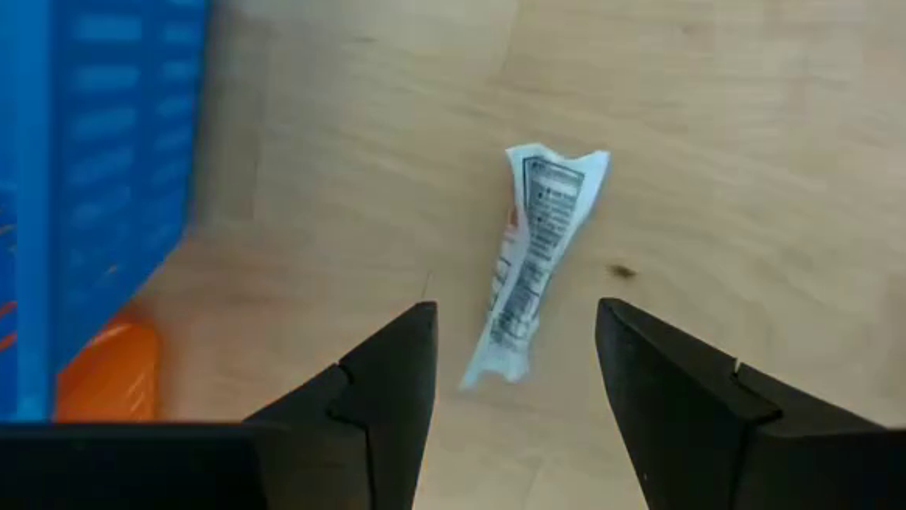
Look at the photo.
(1) Rotating the image by a half turn, which half holds the blue bin near (x=75, y=153), right or left?
Solution: Right
(2) If the arm reached for the image centre instead of the blue bin near (x=75, y=153), which way would it be off from the blue bin near (x=75, y=153), right or left?
Solution: Right
